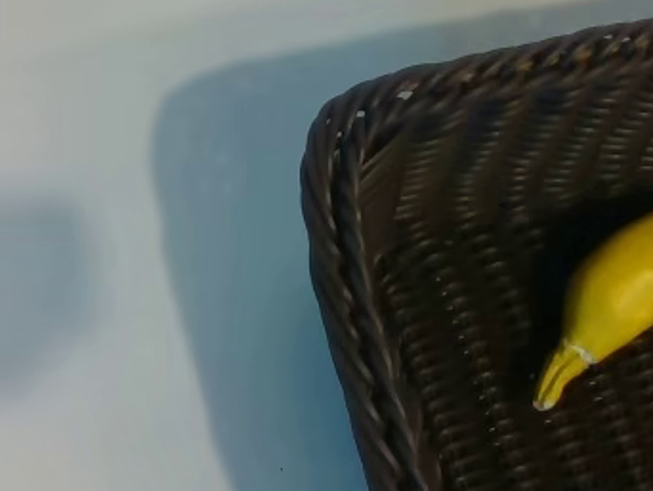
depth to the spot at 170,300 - 261 mm
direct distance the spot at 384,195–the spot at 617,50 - 66 mm
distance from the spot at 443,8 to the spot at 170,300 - 119 mm
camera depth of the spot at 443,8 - 297 mm
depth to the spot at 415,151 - 235 mm
